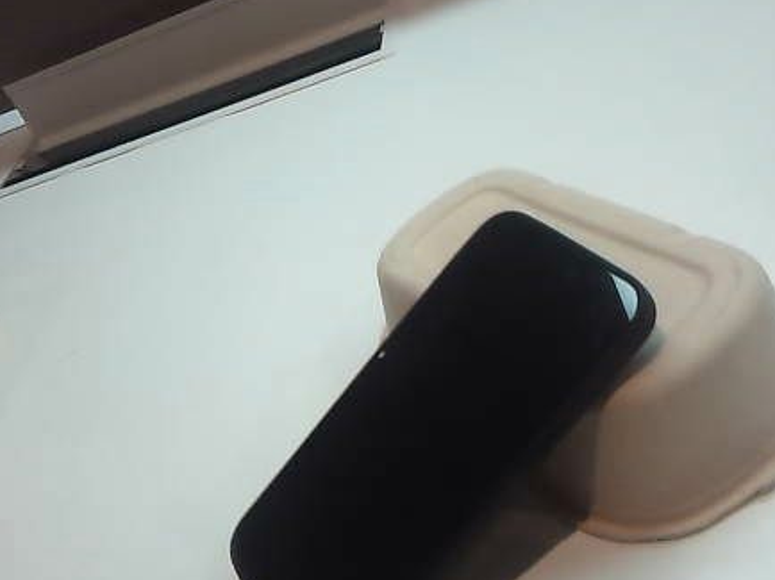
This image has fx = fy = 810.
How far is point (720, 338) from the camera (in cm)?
24.9
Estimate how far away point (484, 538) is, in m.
0.29
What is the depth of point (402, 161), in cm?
50.2
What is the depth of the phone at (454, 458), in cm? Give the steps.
Real span ≈ 9.0 cm
Opposite edges: (354, 378), (556, 540)
Span in pixels = √((556 − 354)² + (540 − 378)²) = 259 px
Distance = focal length × real span / span in pixels = 810 × 9.0 / 259 = 28.1 cm
